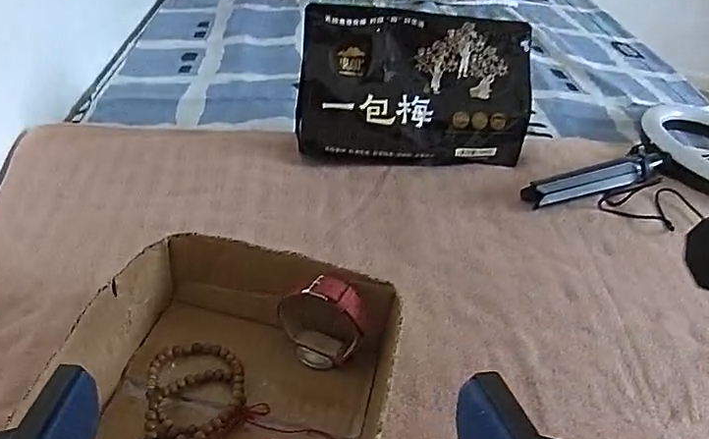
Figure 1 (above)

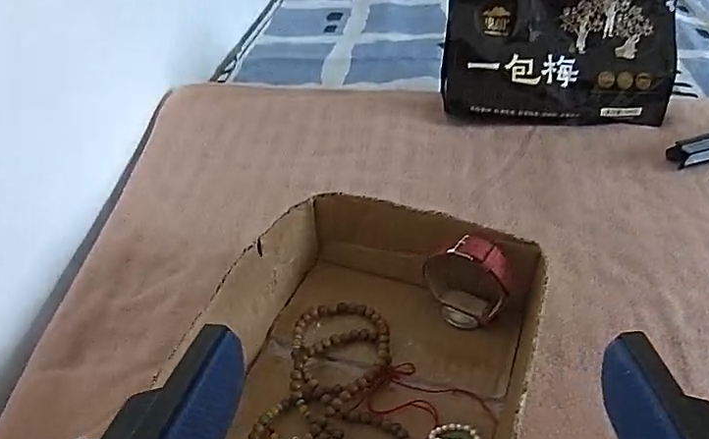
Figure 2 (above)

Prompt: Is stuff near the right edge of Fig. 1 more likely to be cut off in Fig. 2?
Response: yes

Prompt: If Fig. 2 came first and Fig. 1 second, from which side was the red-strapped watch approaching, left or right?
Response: right

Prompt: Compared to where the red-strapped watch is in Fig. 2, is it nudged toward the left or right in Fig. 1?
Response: left

